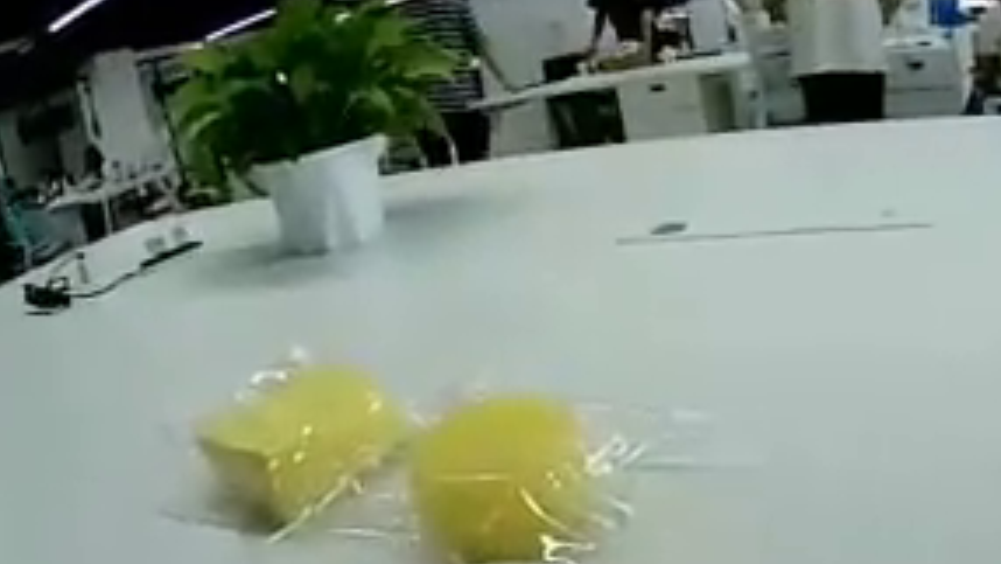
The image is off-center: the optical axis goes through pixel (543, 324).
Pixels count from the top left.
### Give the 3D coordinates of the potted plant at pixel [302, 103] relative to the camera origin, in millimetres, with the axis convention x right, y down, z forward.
-285, -235, 819

